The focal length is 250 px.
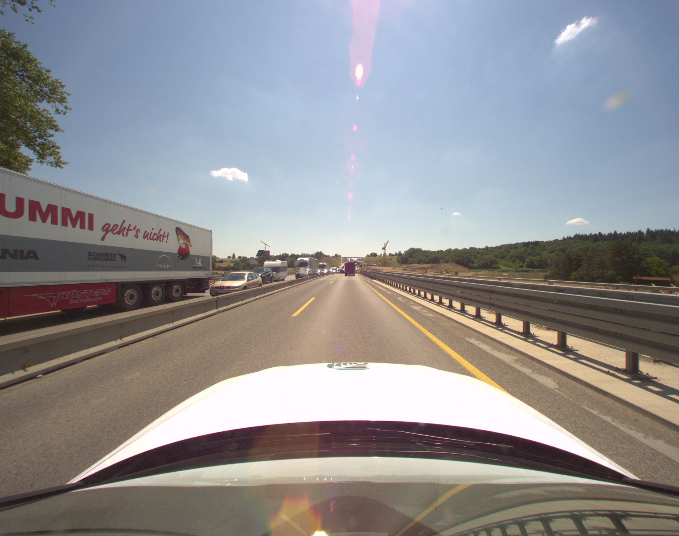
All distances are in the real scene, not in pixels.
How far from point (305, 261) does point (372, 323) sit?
152 ft

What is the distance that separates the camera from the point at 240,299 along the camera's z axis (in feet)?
35.5

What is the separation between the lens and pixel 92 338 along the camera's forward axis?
4.53m

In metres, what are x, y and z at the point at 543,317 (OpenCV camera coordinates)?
(3.69, 0.94, 4.70)

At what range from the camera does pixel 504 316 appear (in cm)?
726

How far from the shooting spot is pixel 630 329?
3.23m

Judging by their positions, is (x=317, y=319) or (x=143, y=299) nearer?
(x=317, y=319)

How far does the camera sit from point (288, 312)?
8.89 meters

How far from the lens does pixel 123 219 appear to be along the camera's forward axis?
30.7ft

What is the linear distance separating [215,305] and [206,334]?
3.02 metres

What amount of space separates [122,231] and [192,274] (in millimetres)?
4567

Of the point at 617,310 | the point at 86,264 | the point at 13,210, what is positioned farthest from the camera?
the point at 86,264

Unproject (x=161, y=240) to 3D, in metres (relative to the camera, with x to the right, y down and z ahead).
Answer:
(-8.05, -1.15, 11.20)

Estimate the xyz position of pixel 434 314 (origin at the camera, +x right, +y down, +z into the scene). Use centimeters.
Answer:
(295, 155, 832)

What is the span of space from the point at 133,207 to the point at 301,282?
16466 mm

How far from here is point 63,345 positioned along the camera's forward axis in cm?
406

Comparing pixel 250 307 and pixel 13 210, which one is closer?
pixel 13 210

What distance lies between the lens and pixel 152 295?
10.7 metres

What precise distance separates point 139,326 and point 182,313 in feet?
4.85

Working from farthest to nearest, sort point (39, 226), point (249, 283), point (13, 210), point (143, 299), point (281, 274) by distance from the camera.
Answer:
point (281, 274)
point (249, 283)
point (143, 299)
point (39, 226)
point (13, 210)

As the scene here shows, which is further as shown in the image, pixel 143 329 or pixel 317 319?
pixel 317 319

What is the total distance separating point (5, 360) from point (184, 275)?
10095 mm

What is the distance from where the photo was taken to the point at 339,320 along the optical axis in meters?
7.37
